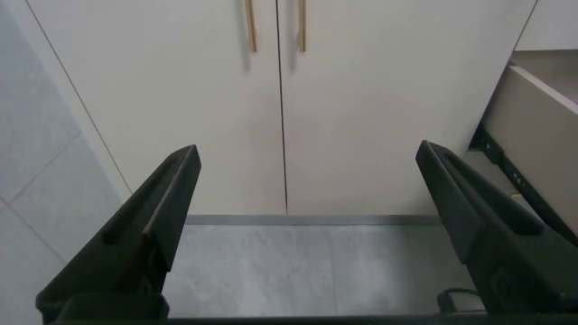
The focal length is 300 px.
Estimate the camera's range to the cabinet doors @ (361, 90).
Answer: Its depth is about 57.7 centimeters.
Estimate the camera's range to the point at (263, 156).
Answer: Its depth is about 69.3 centimeters.
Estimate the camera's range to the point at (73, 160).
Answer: Its depth is about 61.4 centimeters.
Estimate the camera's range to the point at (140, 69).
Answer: Its depth is about 54.7 centimeters.
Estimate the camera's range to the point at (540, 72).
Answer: Its depth is about 55.4 centimeters.
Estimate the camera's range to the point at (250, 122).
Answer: Its depth is about 62.8 centimeters.
